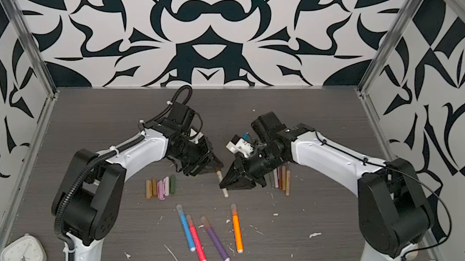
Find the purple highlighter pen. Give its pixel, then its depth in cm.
(224, 256), 84.5 cm
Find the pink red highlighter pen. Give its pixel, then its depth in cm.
(198, 245), 86.0 cm
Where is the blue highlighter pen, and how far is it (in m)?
(184, 222), 0.896 m
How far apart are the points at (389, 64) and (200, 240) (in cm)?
87.5
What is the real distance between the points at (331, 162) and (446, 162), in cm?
51.1
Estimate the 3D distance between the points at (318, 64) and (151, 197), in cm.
75.4
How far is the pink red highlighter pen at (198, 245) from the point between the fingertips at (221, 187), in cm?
16.3
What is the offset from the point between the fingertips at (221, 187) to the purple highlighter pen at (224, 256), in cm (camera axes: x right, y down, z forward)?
0.7, 17.6, -1.4
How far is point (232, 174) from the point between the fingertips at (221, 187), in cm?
4.5
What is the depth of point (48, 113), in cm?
121.2
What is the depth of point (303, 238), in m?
0.875
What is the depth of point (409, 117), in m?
1.008
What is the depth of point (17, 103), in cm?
106.3
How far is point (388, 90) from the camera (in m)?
1.139
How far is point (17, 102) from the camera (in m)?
1.064
